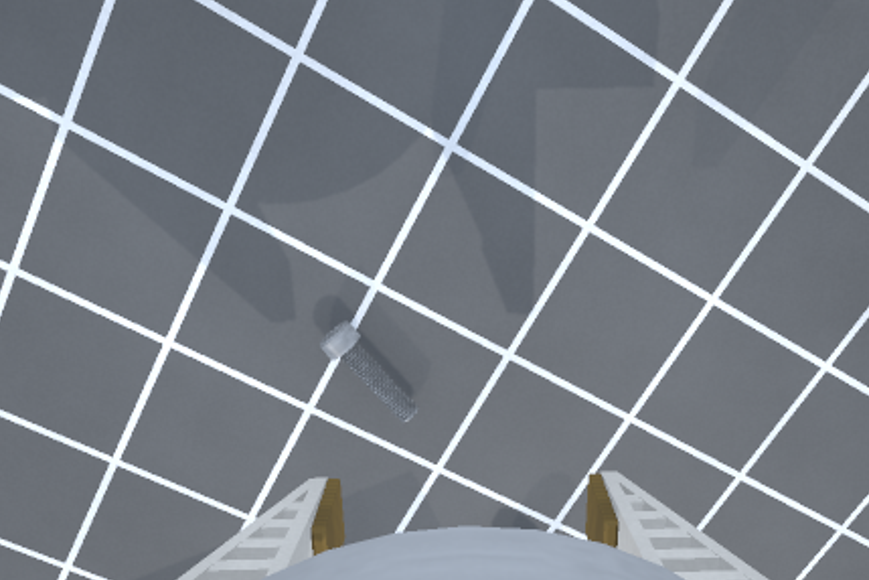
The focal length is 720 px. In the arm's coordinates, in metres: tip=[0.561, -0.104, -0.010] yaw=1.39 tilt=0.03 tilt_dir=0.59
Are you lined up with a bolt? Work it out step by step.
Bolt: pixel (367, 370)
Going straight down, the gripper lands at: (461, 417)
Offset right in the picture ~ -0.020 m
Offset up in the picture ~ 0.015 m
Picture right, in the arm's axes = (cos(yaw), sin(yaw)) = (cos(1.39), sin(1.39)) = (0.180, 0.984)
Picture up, in the arm's axes = (-sin(yaw), cos(yaw)) = (-0.984, 0.180)
Move = offset right * picture right + offset up * picture up = -0.020 * (0.180, 0.984) + 0.015 * (-0.984, 0.180) = (-0.018, -0.017) m
New position = tip + move = (0.561, -0.104) + (-0.018, -0.017) = (0.543, -0.121) m
Length of the move = sqrt((-0.018)**2 + (-0.017)**2) = 0.025 m
Lined up (within 0.02 m)? 0.025 >= 0.02, so no
